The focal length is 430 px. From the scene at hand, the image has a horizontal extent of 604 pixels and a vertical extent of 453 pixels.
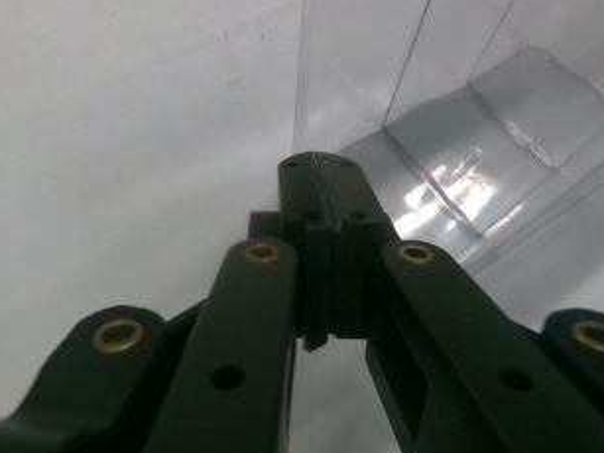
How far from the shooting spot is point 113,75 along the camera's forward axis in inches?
6.22

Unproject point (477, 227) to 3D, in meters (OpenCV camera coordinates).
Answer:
(0.057, 0.000, 0.141)

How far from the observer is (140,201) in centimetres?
13.5

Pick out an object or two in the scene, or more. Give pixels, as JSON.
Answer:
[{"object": "clear box", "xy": [498, 121]}]

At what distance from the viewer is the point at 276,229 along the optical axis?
9.6cm

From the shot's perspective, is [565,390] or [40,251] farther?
[40,251]

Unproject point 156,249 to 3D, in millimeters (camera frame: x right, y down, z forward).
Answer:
(-45, 7, 129)

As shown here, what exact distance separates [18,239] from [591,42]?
238 millimetres

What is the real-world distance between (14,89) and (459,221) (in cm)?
16.4

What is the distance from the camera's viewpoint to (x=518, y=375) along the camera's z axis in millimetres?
57

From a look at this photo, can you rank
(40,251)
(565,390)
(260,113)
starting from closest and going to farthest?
(565,390) → (40,251) → (260,113)

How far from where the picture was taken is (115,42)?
165 mm

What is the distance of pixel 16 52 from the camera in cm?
15.9

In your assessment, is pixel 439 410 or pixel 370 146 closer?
pixel 439 410

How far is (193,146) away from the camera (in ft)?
0.481

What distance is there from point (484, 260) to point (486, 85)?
8.3cm

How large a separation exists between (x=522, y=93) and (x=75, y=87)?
0.176m

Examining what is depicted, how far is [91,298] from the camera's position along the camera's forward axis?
120mm
